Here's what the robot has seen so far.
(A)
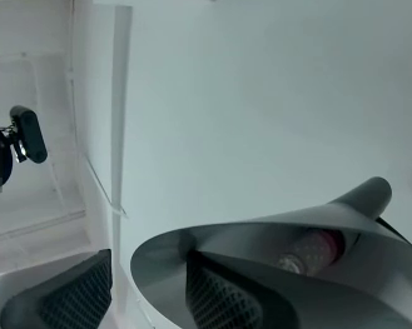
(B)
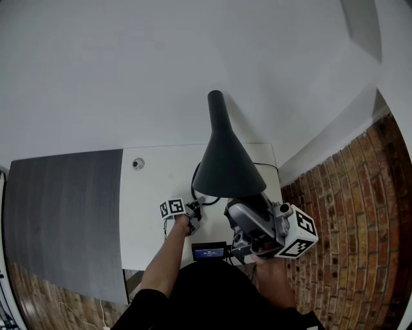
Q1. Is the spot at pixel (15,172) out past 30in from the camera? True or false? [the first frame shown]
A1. true

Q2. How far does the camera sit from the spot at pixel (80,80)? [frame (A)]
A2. about 42.4in

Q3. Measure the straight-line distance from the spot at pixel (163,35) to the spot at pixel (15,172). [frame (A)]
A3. about 86.2in

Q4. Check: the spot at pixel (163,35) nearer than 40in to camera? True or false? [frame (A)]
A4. true

